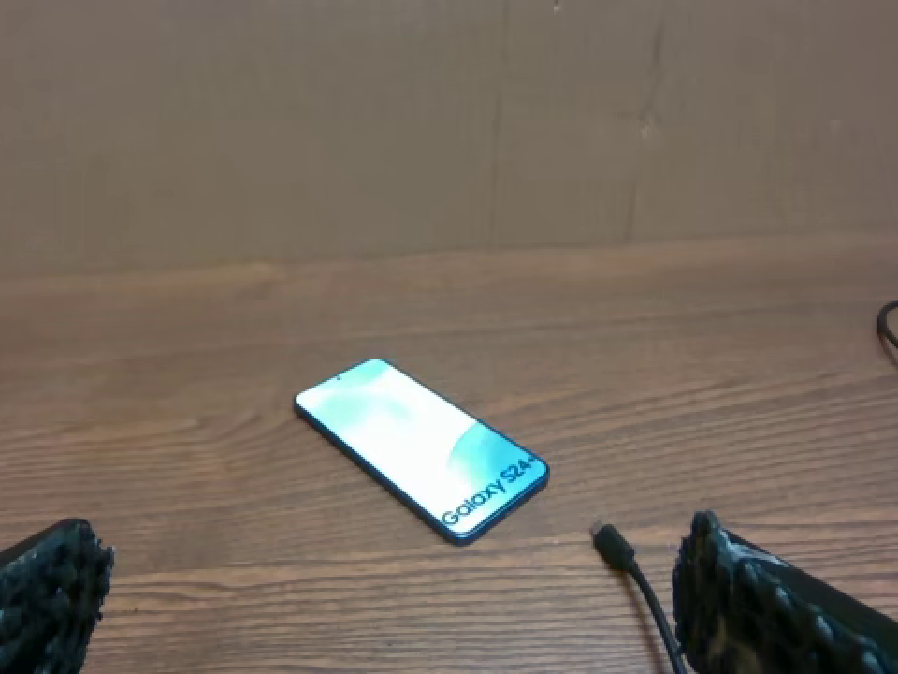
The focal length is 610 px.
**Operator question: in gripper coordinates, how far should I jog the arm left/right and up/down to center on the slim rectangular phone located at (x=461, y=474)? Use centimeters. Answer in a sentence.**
It's 3 cm right and 14 cm down.

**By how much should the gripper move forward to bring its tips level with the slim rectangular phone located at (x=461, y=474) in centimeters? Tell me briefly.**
20 cm or so.

